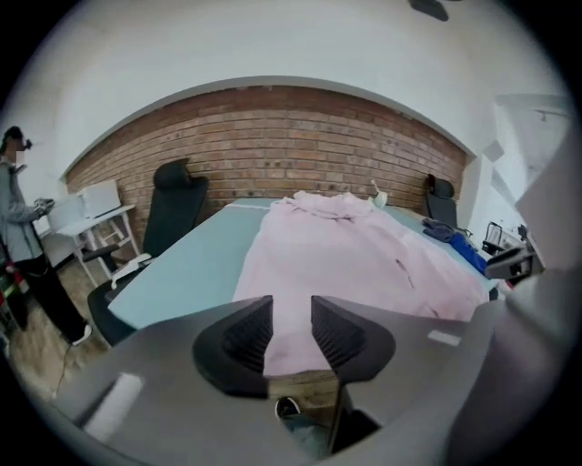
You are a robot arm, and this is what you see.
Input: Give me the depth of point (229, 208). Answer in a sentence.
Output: I'd estimate 60.0cm.
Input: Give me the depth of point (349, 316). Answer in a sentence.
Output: I'd estimate 6.1cm.
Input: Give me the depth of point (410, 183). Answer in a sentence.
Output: I'd estimate 80.9cm.
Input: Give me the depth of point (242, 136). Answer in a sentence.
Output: I'd estimate 68.0cm.
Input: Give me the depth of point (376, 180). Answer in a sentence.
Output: I'd estimate 80.4cm.
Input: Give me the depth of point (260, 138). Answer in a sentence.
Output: I'd estimate 69.2cm.
